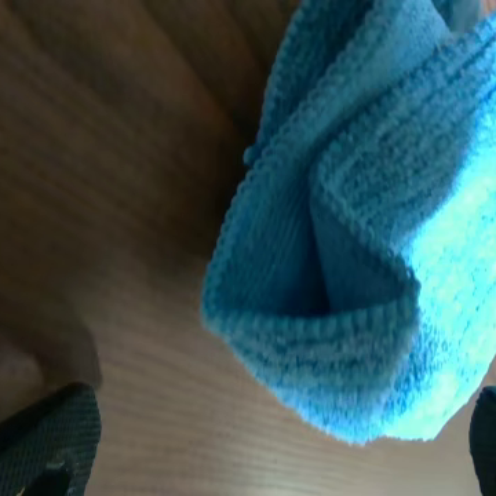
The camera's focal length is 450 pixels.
How much should the claw move across and up or down to aim at the blue cloth at (391, 226)? Use centimeters. Round it. Just the number. Positive means right and up.
Answer: 3, 3
fingertips to the blue cloth at (391, 226), forward component along the gripper's pointing direction only? Use centimeters. Round it. Just the number.
Answer: 2
